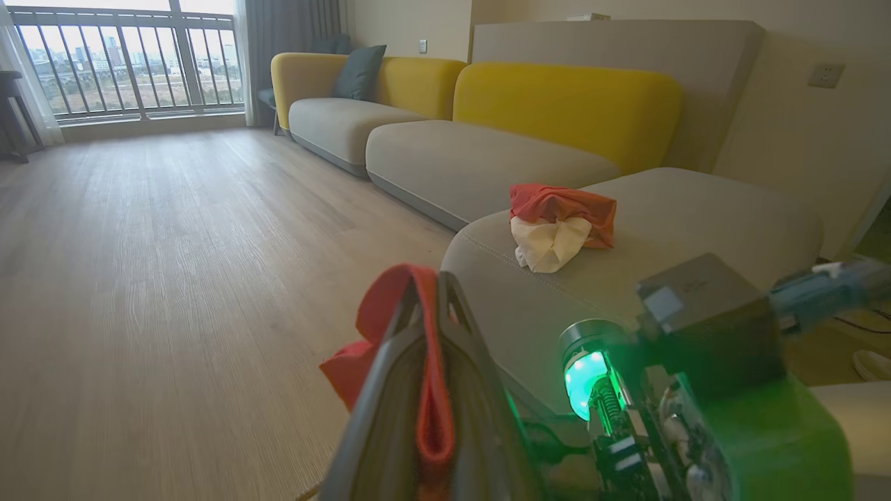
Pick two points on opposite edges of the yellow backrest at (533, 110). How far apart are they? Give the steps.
Actual size: about 111.7 cm
Edges: (454, 101), (674, 127)
Size in the image = sqrt((674 - 454)^2 + (127 - 101)^2) = 222 px
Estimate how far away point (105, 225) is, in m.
1.384
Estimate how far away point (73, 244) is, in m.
1.235
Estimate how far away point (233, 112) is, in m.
3.244
